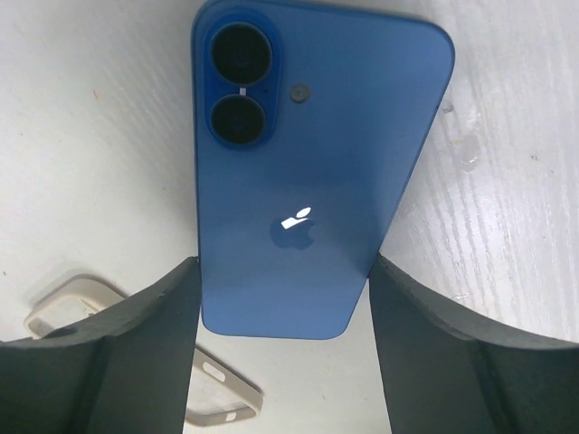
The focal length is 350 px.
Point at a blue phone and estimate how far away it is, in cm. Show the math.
Position in the image: (308, 163)
Edges: (195, 169), (412, 169)
Size in pixels = 412 - 195 = 217 px
Physical size ≈ 7.1 cm
Distance from the camera = focal length × physical size / size in pixels = 350 × 7.1 / 217 = 11.5 cm
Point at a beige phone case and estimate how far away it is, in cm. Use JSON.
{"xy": [232, 403], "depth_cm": 25.6}
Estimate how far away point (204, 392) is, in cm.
25.1
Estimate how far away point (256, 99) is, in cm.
9.9
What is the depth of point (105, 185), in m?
0.15
